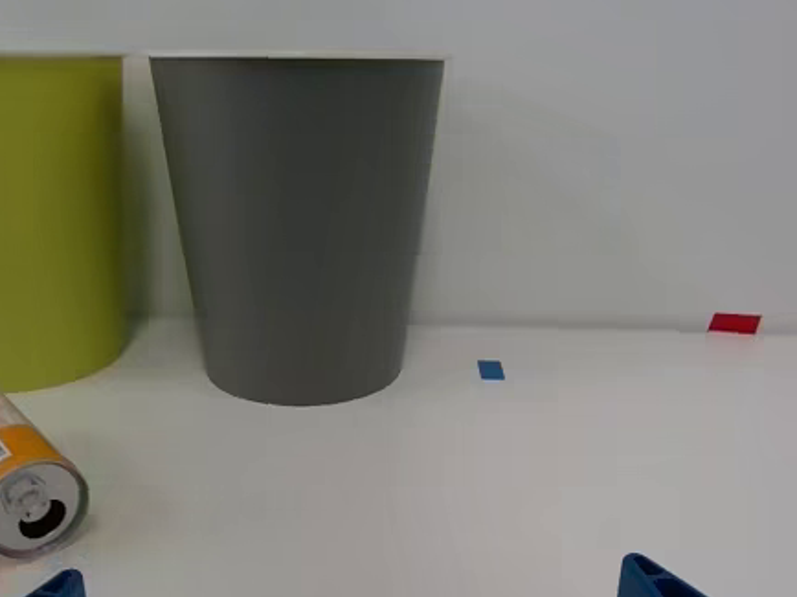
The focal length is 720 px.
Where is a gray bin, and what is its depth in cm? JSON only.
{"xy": [300, 219], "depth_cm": 44.7}
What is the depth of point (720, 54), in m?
0.569
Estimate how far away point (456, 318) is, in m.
0.673
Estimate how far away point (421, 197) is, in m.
0.495
